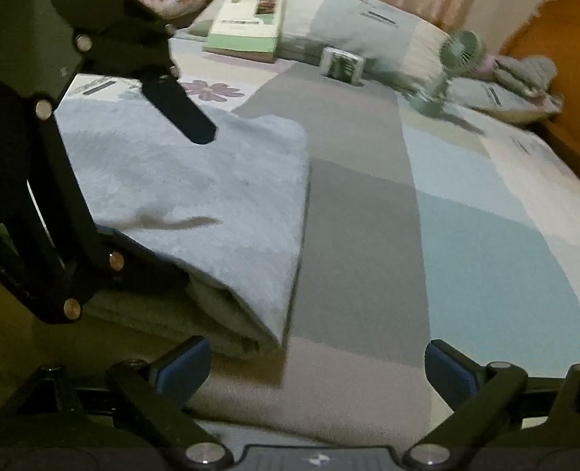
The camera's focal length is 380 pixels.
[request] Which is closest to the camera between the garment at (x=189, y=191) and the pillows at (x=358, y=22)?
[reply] Between the pillows at (x=358, y=22) and the garment at (x=189, y=191), the nearer to the camera turns out to be the garment.
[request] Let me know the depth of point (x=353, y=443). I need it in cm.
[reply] The estimated depth of point (x=353, y=443) from the camera is 17.3 cm.
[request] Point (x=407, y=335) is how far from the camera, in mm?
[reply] The range from the camera to point (x=407, y=335) is 231 mm.
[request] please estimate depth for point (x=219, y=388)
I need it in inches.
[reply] Point (x=219, y=388) lies at roughly 7.1 in from the camera.
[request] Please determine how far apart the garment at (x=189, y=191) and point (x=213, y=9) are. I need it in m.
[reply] Point (x=213, y=9) lies at a distance from the garment at (x=189, y=191) of about 0.867 m.
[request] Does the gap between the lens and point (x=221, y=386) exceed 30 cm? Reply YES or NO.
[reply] NO
